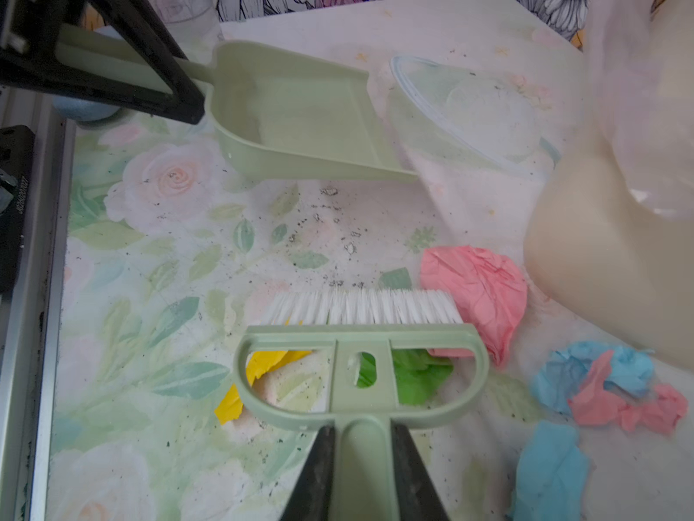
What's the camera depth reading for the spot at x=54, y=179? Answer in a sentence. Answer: I'd say 320 mm.
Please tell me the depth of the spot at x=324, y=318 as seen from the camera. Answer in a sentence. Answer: I'd estimate 137 mm.
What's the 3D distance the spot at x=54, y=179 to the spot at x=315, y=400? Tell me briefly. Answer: Estimated: 344 mm.
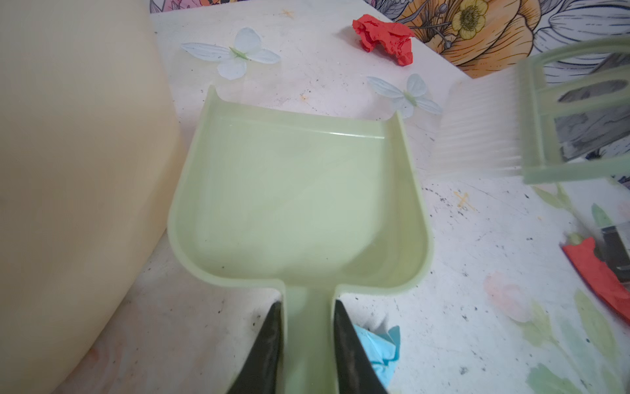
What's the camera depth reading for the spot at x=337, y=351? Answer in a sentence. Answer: I'd say 73 mm.
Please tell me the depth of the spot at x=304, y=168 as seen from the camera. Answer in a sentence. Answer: I'd estimate 137 mm.
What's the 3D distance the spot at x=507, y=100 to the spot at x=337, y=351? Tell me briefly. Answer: Estimated: 146 mm.
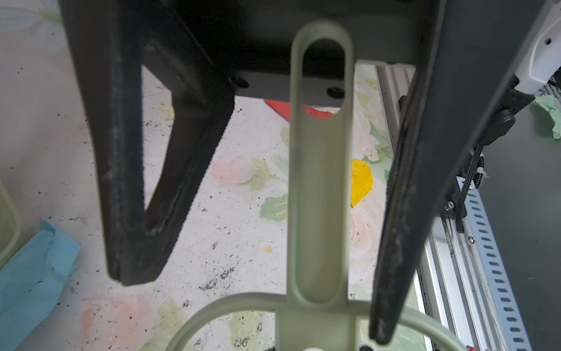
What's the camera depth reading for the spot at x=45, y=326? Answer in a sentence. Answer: I'd say 219 mm.
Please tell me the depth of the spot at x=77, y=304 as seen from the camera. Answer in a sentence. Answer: I'd estimate 230 mm.
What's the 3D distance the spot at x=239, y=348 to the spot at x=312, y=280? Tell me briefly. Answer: Estimated: 188 mm.
